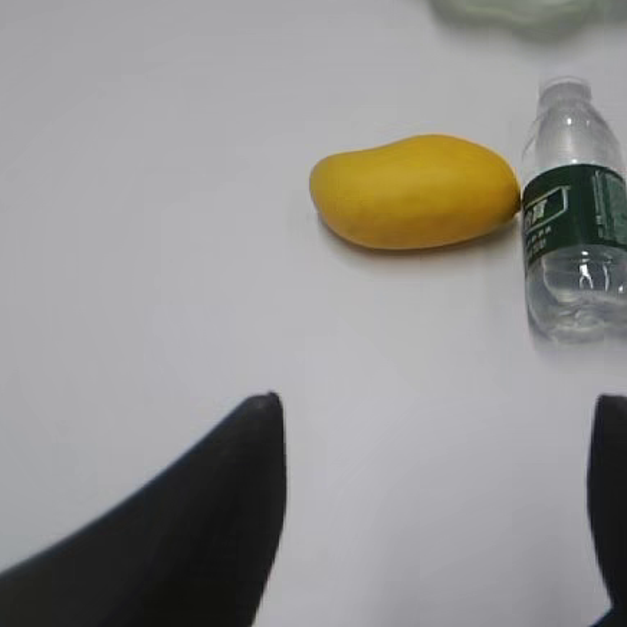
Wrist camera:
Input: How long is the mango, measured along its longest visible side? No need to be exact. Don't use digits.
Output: Eleven centimetres
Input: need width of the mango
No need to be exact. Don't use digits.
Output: Six centimetres
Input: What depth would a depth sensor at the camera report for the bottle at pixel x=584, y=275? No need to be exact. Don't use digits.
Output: Thirty-five centimetres
